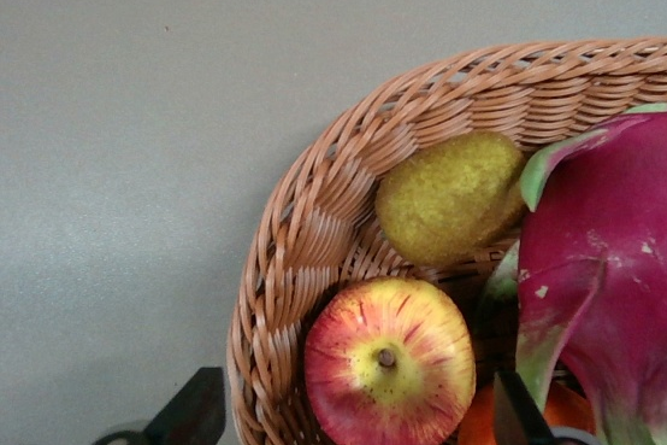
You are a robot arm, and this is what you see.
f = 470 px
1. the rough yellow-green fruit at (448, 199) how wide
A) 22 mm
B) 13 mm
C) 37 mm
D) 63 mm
D) 63 mm
